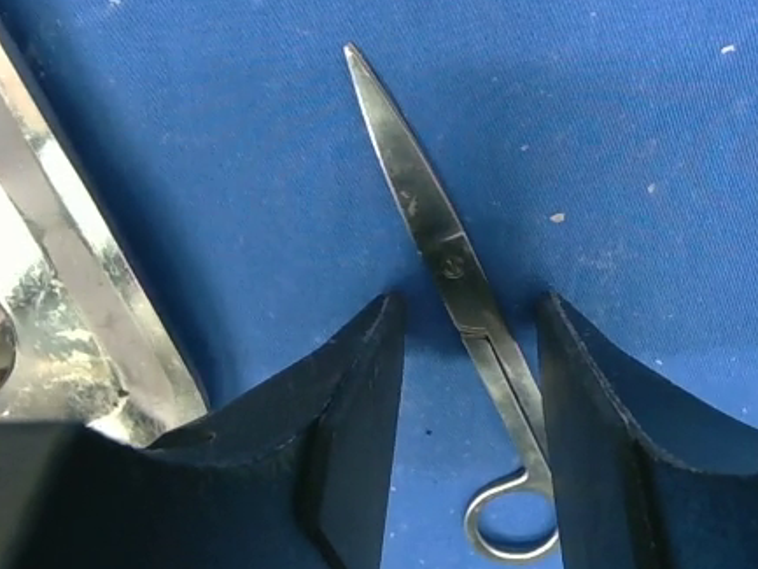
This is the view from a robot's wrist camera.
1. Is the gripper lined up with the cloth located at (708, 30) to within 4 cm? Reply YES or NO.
NO
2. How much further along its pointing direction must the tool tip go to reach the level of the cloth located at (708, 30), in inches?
1.0
